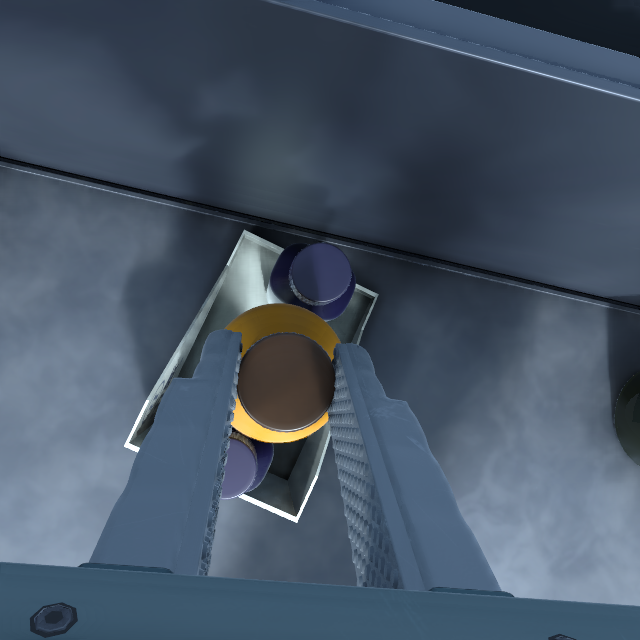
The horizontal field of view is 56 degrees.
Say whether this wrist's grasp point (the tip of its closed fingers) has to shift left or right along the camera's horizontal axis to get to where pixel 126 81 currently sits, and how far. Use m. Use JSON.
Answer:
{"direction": "left", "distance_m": 0.071}

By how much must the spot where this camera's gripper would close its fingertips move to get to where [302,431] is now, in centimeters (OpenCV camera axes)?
(0.5, 2.7, 3.1)

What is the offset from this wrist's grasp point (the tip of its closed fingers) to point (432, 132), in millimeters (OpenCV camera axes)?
(57, -93, 36)

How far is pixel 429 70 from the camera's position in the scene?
195 mm

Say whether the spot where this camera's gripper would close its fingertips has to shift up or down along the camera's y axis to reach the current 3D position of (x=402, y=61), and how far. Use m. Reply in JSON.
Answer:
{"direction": "up", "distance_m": 0.100}

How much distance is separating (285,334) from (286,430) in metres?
0.030

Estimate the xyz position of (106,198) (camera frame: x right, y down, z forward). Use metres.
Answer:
(-0.161, -0.092, 0.453)

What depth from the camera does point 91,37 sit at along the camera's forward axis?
0.731 feet

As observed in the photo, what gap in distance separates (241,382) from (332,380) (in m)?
0.029

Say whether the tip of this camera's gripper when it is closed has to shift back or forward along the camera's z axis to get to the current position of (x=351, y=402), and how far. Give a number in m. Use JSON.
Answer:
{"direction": "back", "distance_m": 0.047}

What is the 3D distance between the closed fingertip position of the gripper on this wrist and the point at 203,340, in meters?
0.259

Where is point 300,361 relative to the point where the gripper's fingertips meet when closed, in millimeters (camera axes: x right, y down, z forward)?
(6, -4, -17)

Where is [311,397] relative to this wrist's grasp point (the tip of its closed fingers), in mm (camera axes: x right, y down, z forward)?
(9, 7, -17)

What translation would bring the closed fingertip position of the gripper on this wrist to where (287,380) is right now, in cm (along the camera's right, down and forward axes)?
(0.2, 0.2, -1.7)

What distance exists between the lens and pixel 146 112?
0.290 meters

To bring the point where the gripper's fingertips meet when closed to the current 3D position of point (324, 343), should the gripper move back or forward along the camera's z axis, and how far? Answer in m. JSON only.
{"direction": "forward", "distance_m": 0.027}

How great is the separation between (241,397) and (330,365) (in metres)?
0.030

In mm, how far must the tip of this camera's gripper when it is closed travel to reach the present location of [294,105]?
111

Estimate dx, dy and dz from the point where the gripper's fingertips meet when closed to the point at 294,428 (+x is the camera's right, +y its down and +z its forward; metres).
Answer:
(0.004, 0.017, -0.018)

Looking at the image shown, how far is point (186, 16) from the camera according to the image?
0.194m
